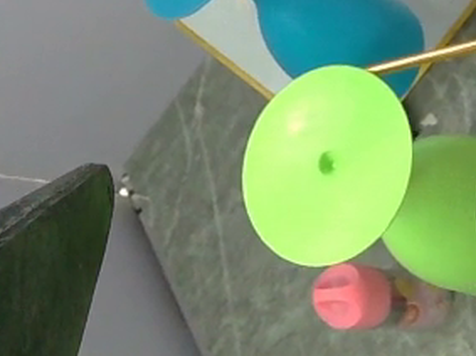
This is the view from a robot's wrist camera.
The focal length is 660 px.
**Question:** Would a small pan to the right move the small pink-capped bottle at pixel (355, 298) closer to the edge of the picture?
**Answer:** No.

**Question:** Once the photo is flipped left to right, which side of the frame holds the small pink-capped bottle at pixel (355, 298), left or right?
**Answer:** Left.

